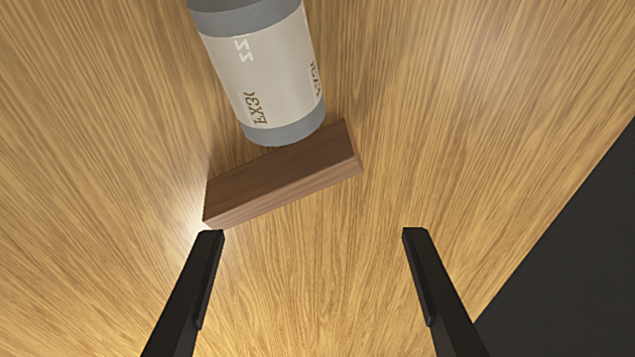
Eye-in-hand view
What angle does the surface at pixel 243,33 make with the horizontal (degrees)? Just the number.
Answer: 4
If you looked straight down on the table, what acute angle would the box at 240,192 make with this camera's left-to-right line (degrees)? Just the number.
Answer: 26
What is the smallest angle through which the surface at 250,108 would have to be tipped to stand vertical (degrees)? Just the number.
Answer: 62
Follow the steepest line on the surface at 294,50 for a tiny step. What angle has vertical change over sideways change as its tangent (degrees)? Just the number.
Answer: 42
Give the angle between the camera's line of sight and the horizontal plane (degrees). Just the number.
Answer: 43
